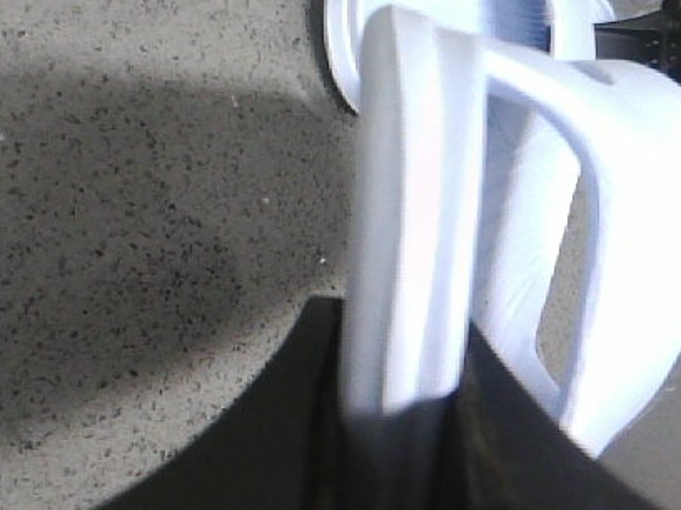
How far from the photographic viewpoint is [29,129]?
0.260 meters

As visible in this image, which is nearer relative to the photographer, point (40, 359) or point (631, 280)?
point (631, 280)

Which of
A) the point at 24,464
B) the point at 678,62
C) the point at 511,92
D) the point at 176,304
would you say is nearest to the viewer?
the point at 511,92

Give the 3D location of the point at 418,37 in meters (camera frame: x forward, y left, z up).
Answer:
(0.108, -0.010, 0.029)

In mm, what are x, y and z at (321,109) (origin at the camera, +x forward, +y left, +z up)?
(365, 9, 66)

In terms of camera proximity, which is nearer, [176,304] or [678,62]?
[176,304]

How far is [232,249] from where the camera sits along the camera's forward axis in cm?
31.4

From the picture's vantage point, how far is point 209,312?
0.988 feet

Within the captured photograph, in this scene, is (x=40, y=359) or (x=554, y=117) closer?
(x=554, y=117)

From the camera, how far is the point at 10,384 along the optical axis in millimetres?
246

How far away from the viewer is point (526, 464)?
0.263 feet

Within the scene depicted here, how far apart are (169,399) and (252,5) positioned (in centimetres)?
16.6

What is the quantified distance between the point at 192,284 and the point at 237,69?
92mm

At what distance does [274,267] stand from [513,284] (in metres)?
0.105

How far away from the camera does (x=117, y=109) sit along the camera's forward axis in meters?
0.285

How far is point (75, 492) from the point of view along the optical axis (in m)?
0.256

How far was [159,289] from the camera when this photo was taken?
11.30 inches

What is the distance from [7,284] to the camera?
0.249 metres

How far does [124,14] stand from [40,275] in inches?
3.96

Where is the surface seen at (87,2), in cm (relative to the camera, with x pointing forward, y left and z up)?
(28.3, 8.7, 8.7)

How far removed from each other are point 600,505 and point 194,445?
3.8cm

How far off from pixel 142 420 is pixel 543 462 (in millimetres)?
214

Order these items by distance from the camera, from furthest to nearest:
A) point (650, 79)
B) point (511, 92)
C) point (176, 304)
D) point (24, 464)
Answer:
point (176, 304) → point (24, 464) → point (650, 79) → point (511, 92)
